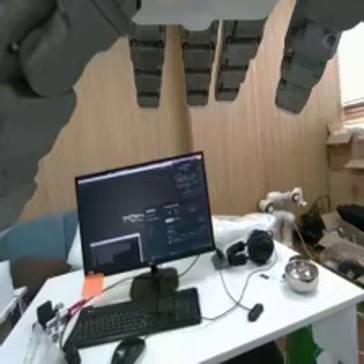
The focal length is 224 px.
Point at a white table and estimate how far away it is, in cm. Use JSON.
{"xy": [236, 333], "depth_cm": 64.8}
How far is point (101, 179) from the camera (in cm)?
92.7
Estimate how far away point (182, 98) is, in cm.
270.4
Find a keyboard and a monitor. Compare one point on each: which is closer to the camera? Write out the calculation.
Keyboard: at (135, 319), depth ≈ 75.1 cm
Monitor: at (146, 215), depth ≈ 93.2 cm
Compare the depths: 75.1 < 93.2
Closer: keyboard
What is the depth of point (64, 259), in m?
2.249
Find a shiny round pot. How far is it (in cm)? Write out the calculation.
Pixel: (303, 275)
Edges: (285, 275), (317, 275)
Span in the image = 317 - 285 = 32 px
Actual span ≈ 10.7 cm
Distance = focal length · actual span / span in the image = 224 · 10.7 / 32 = 74.9 cm
